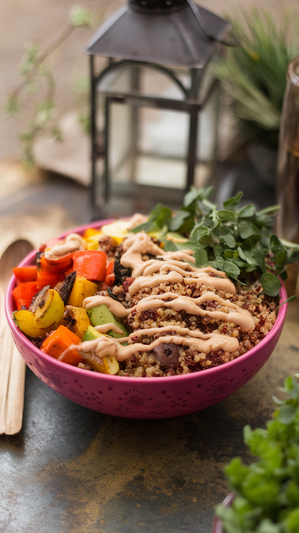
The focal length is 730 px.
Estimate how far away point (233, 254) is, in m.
0.54
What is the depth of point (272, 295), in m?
0.53
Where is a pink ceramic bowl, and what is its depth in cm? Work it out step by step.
Location: (143, 388)
Endpoints: (24, 358), (245, 382)
Size in pixels = √((245 - 24)² + (382 - 358)²) = 222 px
Real size ≈ 14.3 cm
Distance from the camera = focal length × real size / size in pixels = 730 × 14.3 / 222 = 47.0 cm
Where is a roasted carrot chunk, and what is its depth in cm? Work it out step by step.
Location: (59, 341)
Endpoints: (41, 350), (74, 334)
Size in pixels = √((74 - 41)² + (350 - 334)²) = 37 px
Real size ≈ 2.4 cm
Distance from the camera = focal length × real size / size in pixels = 730 × 2.4 / 37 = 47.4 cm
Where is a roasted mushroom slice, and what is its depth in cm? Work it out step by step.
Location: (67, 287)
Endpoints: (62, 300), (75, 271)
Size in pixels = √((75 - 62)² + (300 - 271)²) = 32 px
Real size ≈ 2.3 cm
Distance from the camera = focal length × real size / size in pixels = 730 × 2.3 / 32 = 52.5 cm
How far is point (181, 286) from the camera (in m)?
0.50
